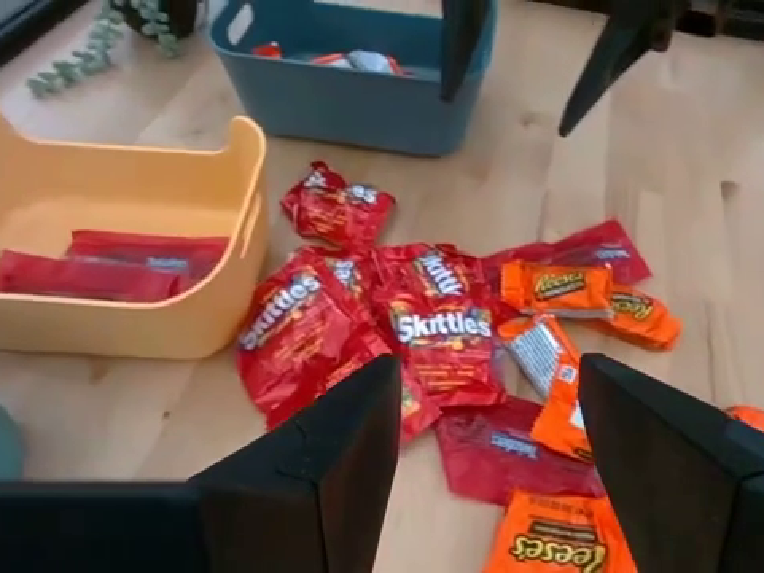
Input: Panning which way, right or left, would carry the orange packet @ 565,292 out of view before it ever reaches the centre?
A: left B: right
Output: A
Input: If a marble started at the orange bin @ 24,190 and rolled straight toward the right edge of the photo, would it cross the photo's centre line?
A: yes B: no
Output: A
